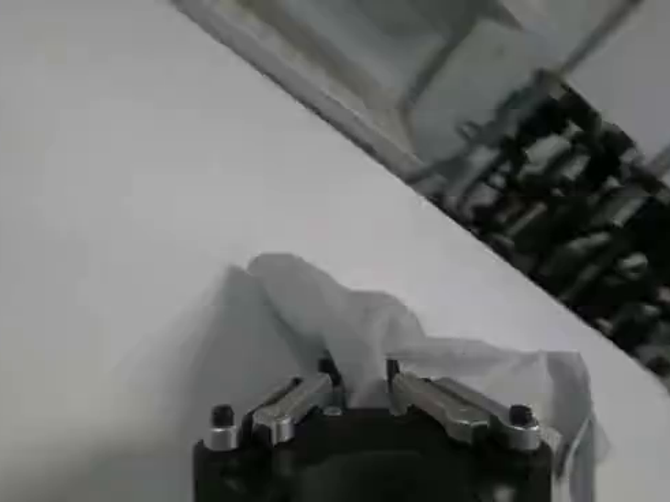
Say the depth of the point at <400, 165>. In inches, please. The point at <400, 165> sits about 38 inches away.
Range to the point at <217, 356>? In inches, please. Its depth is about 9 inches.
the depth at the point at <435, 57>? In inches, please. 48 inches or so.
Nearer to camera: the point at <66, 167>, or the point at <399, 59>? The point at <66, 167> is the nearer one.
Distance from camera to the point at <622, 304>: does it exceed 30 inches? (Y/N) Y
